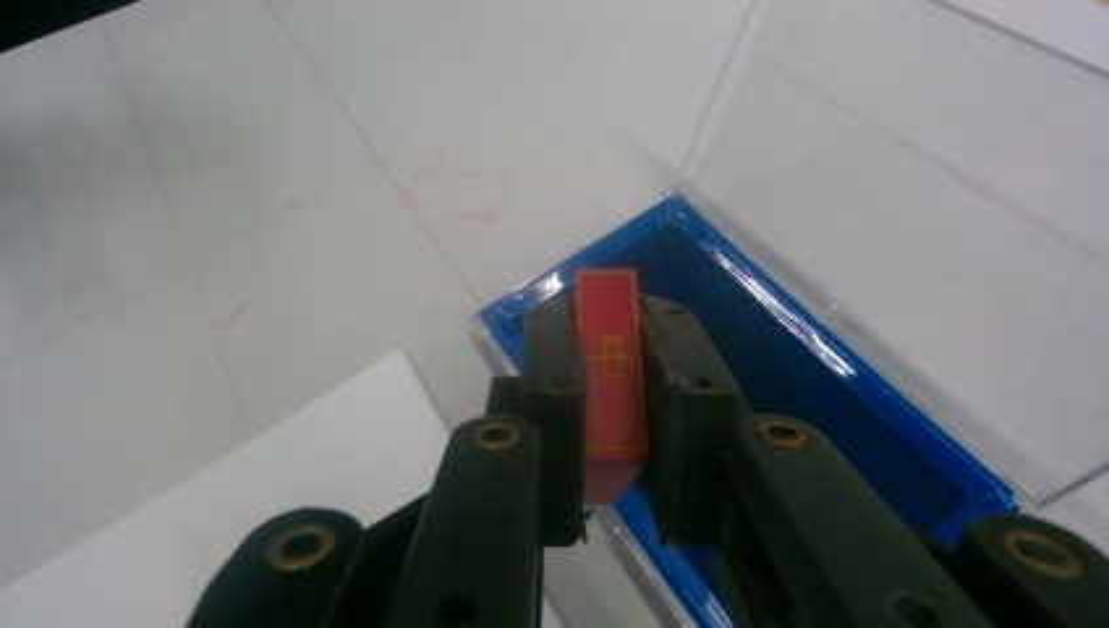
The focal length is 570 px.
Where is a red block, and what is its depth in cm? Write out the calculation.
Location: (605, 289)
Edges: (606, 271), (618, 499)
Span in the image = √((618 - 606)² + (499 - 271)²) = 228 px
Real span ≈ 4.1 cm
Depth = focal length × real span / span in the image = 570 × 4.1 / 228 = 10.2 cm
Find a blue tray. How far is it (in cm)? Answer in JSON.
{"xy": [806, 380], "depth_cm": 16.3}
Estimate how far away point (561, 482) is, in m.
0.079
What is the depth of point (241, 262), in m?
0.237
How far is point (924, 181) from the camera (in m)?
0.212
